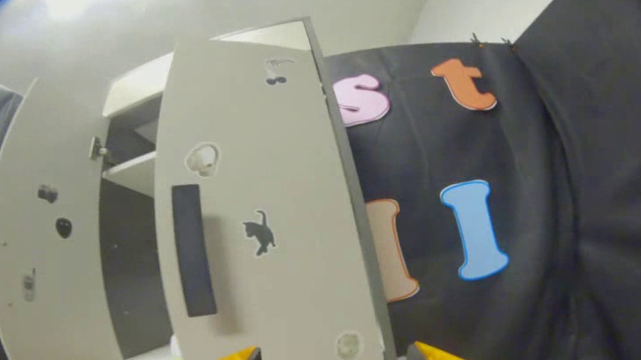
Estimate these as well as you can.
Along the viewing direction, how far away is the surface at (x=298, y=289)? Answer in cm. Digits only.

30.5

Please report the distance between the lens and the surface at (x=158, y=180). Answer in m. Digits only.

0.277

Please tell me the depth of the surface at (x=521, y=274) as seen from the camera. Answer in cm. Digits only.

65.1

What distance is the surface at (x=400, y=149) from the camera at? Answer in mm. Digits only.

823

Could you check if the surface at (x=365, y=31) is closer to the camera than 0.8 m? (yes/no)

no

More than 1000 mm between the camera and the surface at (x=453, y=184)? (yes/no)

no

